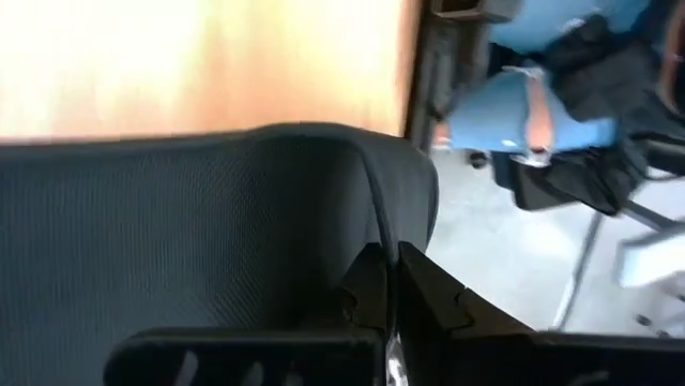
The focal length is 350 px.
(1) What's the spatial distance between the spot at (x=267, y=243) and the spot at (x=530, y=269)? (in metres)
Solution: About 1.574 meters.
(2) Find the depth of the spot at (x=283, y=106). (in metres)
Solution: About 0.172 meters.
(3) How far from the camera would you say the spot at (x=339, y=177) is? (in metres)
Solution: About 0.129 meters.
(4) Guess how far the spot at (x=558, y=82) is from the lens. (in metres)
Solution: About 0.561 meters.
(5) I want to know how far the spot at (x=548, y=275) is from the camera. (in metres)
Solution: About 1.514 meters.
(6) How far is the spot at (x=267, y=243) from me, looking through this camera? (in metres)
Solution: About 0.126 meters.
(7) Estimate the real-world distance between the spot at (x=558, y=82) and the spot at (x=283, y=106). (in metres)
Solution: About 0.561 meters.
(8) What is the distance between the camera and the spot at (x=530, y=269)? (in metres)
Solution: About 1.449 meters.
